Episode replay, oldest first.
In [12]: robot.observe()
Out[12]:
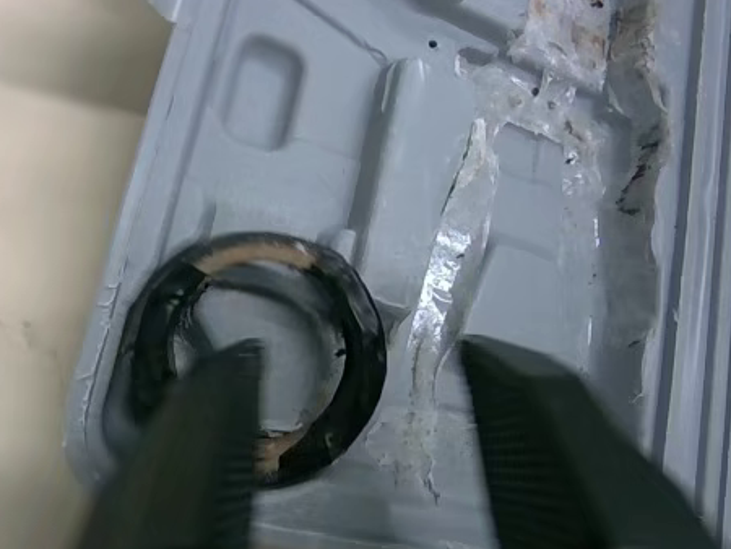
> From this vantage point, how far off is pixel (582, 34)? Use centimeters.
16.5
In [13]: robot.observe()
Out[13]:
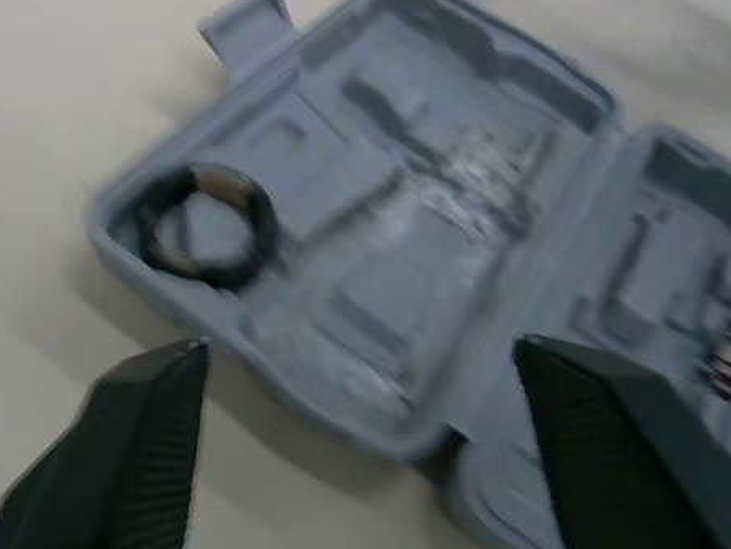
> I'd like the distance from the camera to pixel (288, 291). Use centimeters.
19.4
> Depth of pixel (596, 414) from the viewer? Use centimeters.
7.7
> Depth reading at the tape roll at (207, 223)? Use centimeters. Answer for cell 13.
19.5
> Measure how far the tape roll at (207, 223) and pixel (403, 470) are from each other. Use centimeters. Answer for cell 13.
9.4
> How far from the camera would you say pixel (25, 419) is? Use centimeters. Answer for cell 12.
11.2
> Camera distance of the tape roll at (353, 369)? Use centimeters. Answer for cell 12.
11.5
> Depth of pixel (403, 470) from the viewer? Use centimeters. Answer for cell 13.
17.9
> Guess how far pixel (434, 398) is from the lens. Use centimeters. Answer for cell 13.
17.9
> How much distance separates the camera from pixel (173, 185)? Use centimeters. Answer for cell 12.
11.3
